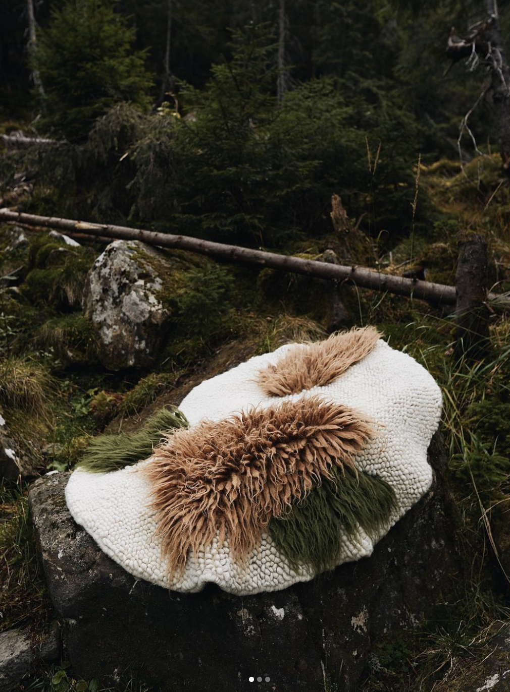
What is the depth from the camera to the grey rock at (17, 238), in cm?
598.0
